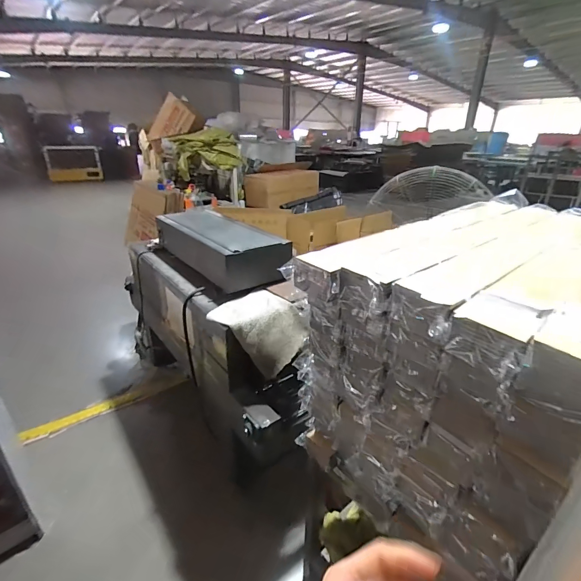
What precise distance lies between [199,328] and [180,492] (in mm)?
909

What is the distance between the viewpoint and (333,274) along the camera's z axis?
58.4 centimetres

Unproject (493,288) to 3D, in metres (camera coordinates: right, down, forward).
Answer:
(0.327, -0.003, 0.541)

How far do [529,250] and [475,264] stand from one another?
0.592ft

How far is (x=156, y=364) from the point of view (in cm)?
225.8

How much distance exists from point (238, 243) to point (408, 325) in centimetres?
102.3

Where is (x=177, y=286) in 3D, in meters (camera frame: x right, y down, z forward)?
(-0.507, -0.018, 1.507)

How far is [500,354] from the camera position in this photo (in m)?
0.432

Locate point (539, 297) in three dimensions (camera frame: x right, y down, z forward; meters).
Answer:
(0.376, 0.011, 0.507)

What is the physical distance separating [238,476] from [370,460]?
34.50 inches

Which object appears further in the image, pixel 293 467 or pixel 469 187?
pixel 469 187

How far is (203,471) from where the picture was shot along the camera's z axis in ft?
5.578

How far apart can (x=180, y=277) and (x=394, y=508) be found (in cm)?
122.6

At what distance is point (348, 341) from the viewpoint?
2.257ft

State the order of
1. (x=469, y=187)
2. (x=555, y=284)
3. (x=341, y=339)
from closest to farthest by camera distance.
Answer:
(x=555, y=284) → (x=341, y=339) → (x=469, y=187)

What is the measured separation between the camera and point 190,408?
178.1cm

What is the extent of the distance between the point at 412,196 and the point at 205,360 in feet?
4.688

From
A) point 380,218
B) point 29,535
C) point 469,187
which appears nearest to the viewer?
point 29,535

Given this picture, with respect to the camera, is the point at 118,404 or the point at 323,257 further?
the point at 118,404

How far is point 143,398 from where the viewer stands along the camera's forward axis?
2163 millimetres

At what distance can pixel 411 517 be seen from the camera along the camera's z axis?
0.702 m

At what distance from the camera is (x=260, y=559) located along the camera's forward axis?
1351 millimetres

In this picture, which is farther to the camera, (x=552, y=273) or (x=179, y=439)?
(x=179, y=439)
